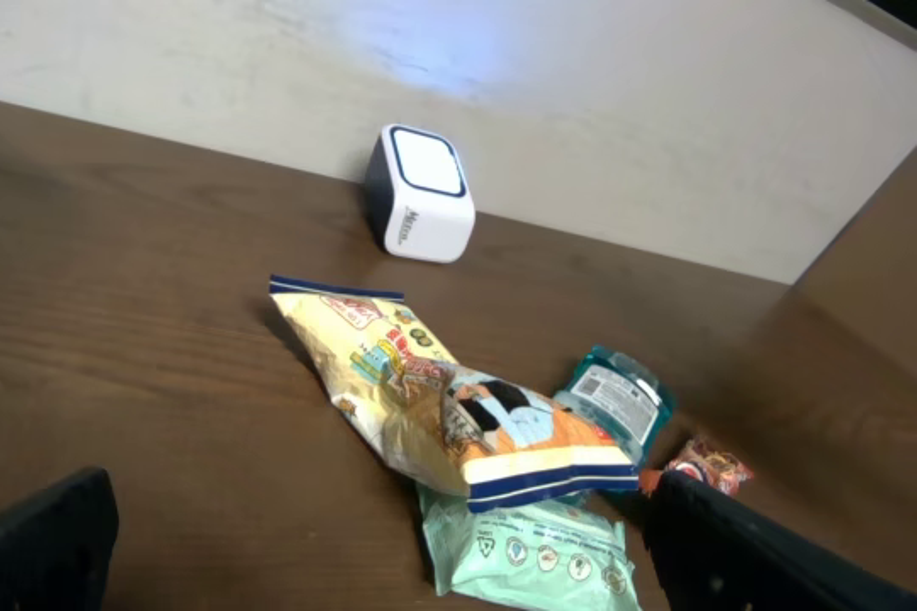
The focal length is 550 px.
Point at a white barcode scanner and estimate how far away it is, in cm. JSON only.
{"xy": [420, 209], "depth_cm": 49.0}
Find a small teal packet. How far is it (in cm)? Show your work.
Position in the image: (534, 557)
Opposite edges: (427, 542), (631, 565)
Apparent span = sqrt((631 - 427)^2 + (565 - 542)^2) = 205 px
True span ≈ 10.6 cm
Distance from the camera = focal length * true span / apparent span = 550 * 10.6 / 205 = 28.4 cm
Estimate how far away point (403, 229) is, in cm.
49.9
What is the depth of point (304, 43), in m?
0.526
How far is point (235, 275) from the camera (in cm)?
40.8
